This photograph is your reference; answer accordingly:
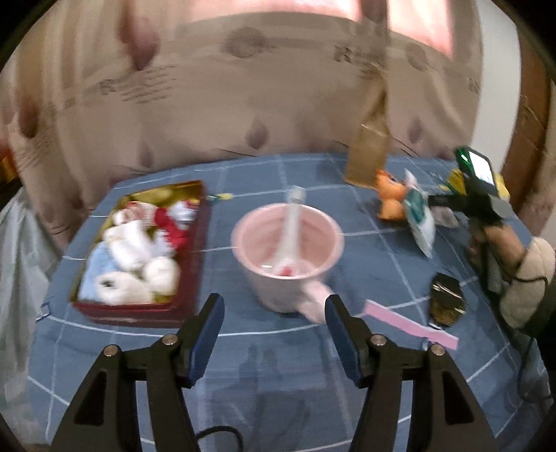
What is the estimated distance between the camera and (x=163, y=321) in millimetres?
180

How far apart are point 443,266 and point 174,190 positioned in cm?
44.9

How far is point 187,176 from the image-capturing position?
0.45 meters

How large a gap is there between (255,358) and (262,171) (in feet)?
1.18

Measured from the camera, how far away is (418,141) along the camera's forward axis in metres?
0.50

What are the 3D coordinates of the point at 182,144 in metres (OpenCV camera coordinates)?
(-0.226, -0.196, 0.446)

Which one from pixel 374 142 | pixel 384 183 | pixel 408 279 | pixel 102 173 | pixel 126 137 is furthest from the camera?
pixel 102 173

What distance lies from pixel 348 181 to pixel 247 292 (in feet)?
0.95

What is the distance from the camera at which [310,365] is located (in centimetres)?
16.4

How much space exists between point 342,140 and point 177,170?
1.368 ft

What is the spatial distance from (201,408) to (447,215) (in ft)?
1.50

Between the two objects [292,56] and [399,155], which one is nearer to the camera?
[292,56]

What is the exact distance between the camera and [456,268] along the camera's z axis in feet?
0.76

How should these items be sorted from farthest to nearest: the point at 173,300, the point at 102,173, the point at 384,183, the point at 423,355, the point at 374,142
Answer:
the point at 102,173
the point at 374,142
the point at 384,183
the point at 173,300
the point at 423,355

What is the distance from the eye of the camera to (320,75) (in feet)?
1.25

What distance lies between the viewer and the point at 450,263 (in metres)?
0.24

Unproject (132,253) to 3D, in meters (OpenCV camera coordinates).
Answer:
(-0.182, 0.031, 0.222)

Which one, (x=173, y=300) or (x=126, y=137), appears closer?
(x=173, y=300)

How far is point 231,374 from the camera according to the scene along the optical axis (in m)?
0.16

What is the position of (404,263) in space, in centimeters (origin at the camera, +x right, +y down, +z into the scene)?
(17.2, 4.8, 24.9)

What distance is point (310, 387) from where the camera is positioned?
14.6 centimetres

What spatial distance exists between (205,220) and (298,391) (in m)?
0.26
